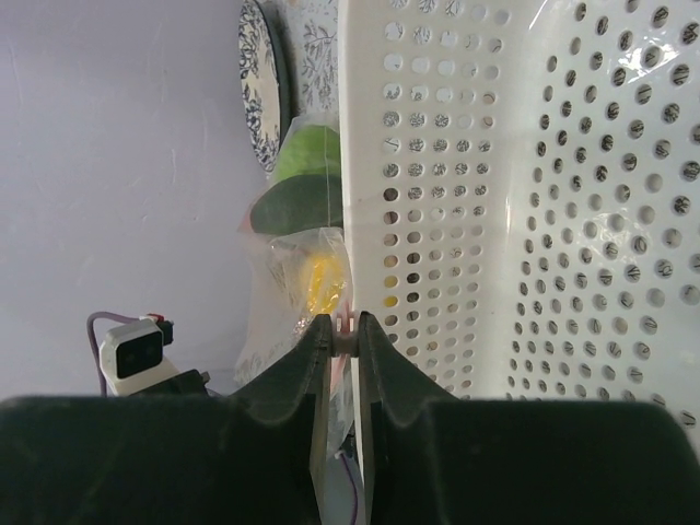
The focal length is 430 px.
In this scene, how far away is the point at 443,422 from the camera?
40 millimetres

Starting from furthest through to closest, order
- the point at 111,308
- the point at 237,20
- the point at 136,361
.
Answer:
1. the point at 111,308
2. the point at 237,20
3. the point at 136,361

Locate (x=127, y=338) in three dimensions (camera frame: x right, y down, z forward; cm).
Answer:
(-18.7, 6.0, 35.8)

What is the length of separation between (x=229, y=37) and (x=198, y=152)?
18.9cm

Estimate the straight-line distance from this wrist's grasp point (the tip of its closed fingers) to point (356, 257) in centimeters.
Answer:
7.2

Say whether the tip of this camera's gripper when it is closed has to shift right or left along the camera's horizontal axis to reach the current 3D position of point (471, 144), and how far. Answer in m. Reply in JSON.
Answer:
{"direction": "right", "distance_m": 0.060}

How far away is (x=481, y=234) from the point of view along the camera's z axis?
231mm

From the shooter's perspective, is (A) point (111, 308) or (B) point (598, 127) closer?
(B) point (598, 127)

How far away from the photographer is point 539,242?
0.684 ft

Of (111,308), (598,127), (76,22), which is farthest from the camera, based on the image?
(111,308)

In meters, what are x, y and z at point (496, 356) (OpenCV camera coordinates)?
(0.087, 0.053, 0.257)

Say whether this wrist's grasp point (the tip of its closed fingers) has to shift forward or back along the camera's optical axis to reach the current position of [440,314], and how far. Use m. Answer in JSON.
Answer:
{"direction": "forward", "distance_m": 0.098}

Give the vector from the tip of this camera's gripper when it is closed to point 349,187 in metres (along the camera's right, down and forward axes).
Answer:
(0.001, -0.056, 0.052)

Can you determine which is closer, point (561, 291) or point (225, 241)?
point (561, 291)

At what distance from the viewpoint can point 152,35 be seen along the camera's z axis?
644 millimetres

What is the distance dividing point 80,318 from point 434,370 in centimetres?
69.0

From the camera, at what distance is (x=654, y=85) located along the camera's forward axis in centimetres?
14.7

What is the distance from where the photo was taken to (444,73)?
0.625 ft

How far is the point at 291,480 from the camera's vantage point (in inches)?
2.58

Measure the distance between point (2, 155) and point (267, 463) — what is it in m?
0.78

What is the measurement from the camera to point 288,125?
519 millimetres

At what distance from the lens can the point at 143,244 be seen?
0.73m

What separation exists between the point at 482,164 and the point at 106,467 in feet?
0.71

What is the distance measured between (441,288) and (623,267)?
0.09m

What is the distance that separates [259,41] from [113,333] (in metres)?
0.43

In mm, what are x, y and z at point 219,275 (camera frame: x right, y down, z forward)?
(-243, 14, 796)

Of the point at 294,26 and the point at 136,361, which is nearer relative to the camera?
the point at 136,361
